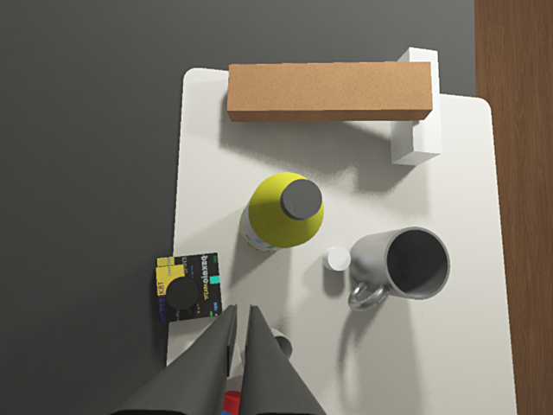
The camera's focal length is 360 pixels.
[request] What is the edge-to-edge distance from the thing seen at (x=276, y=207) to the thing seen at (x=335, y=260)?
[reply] 46 millimeters
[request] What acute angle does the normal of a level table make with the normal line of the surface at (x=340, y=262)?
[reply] 0°
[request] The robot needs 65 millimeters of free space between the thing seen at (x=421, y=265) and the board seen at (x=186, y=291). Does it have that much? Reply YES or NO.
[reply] YES
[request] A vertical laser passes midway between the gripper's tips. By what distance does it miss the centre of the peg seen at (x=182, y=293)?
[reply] 43 millimeters
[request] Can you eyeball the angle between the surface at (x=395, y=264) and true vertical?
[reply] 90°
